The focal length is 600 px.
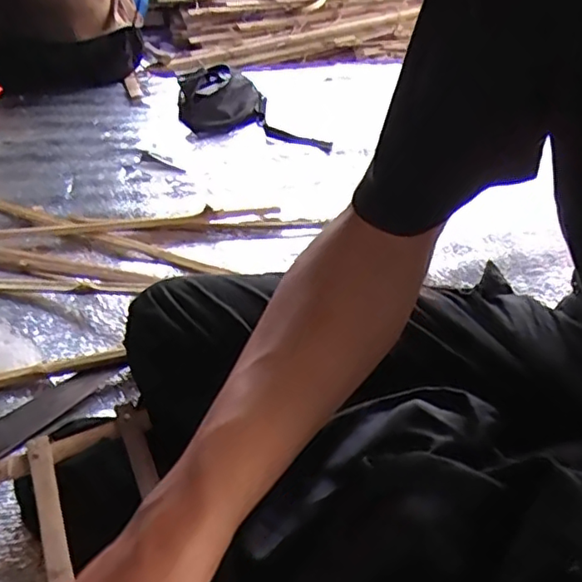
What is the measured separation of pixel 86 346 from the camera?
0.702 metres

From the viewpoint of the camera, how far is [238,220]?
3.135ft

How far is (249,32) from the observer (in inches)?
74.30

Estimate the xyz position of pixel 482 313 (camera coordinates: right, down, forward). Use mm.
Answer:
(165, 20, 519)

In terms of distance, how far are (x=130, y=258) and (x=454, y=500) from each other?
0.651 m

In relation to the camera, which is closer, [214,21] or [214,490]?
[214,490]

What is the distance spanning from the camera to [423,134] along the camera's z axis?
15.27 inches

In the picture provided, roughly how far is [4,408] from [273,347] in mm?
380

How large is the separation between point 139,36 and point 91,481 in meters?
1.515

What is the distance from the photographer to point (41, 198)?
1.026m

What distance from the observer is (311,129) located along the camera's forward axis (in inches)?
61.52

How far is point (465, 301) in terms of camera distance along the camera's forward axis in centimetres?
53.1

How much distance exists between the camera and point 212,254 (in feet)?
2.973

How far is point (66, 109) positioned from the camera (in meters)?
1.405

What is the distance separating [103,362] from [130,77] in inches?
45.57

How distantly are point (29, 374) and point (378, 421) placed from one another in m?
0.396

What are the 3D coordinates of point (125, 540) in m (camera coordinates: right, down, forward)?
(-0.079, 0.119, 0.287)

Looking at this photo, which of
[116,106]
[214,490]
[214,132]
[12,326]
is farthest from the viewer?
[116,106]

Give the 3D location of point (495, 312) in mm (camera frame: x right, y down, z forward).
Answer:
(175, 18, 517)

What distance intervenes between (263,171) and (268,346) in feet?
2.634

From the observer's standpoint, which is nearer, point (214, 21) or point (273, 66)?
point (273, 66)

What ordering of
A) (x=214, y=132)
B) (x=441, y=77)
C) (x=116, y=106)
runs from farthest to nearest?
(x=116, y=106), (x=214, y=132), (x=441, y=77)

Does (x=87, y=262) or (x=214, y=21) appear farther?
(x=214, y=21)
